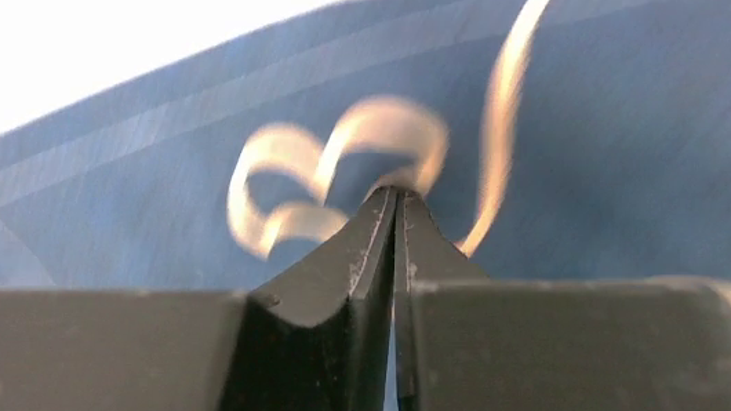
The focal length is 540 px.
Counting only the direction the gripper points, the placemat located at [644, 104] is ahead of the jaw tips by 2 centimeters.
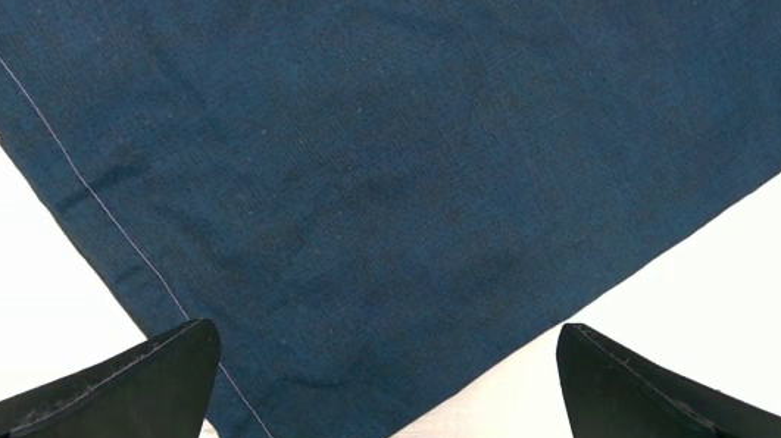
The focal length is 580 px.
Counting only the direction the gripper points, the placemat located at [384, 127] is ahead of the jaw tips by 15 centimeters.
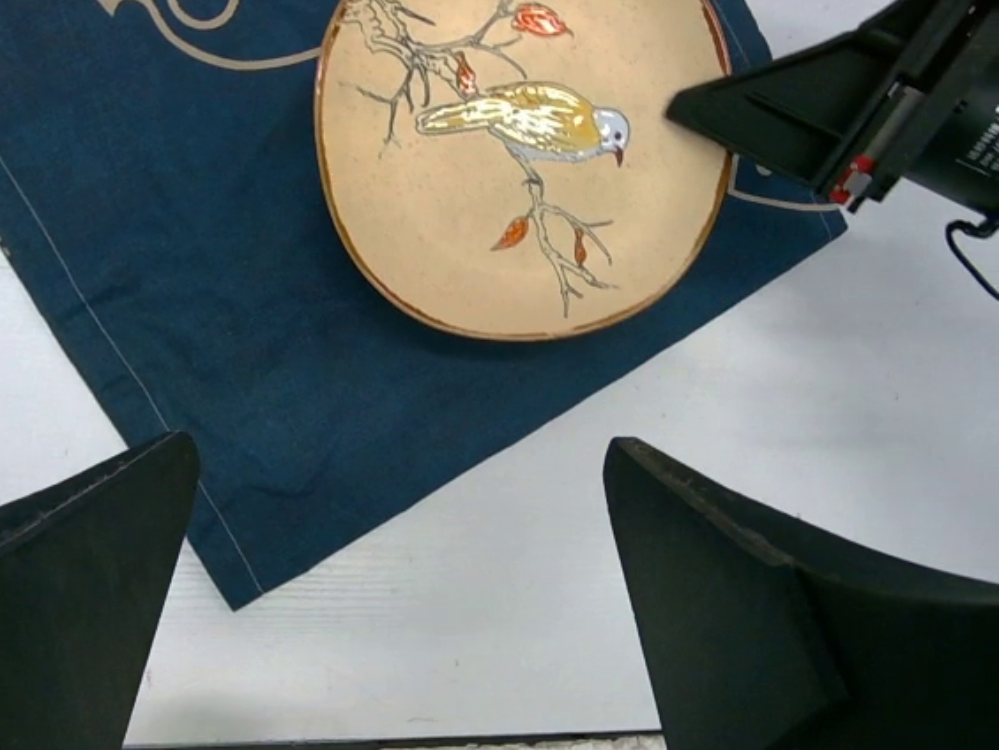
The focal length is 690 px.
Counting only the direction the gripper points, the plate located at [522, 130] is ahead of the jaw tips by 21 centimeters.
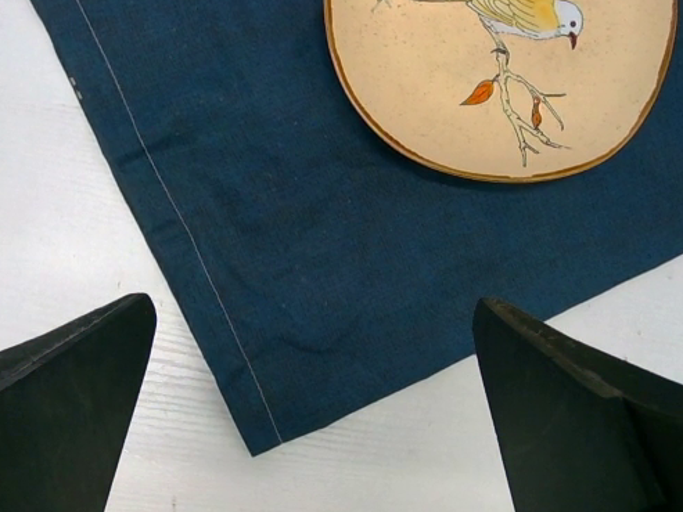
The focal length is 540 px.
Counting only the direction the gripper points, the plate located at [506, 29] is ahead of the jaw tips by 20 centimeters.
